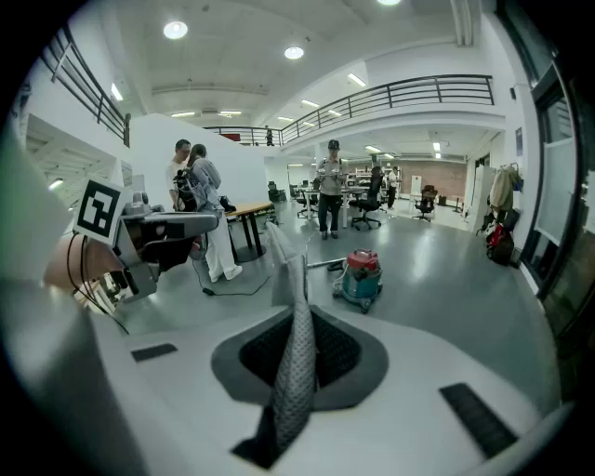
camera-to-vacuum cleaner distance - 94 centimeters
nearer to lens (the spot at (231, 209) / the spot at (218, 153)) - the spot at (231, 209)
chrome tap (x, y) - not visible
